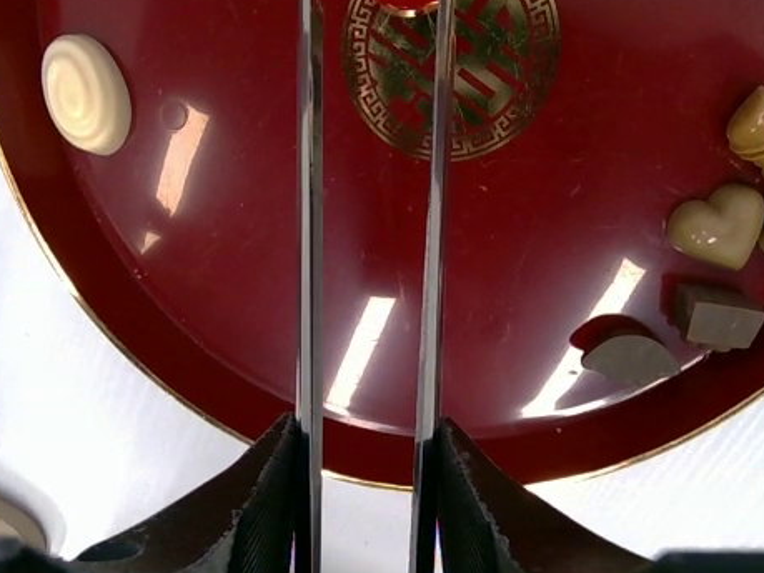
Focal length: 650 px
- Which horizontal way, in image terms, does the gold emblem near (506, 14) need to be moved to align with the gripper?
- Left.
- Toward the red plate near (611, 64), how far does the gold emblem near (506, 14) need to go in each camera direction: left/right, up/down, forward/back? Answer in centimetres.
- Right: 3.3 cm, then down: 1.5 cm, then forward: 0.2 cm.
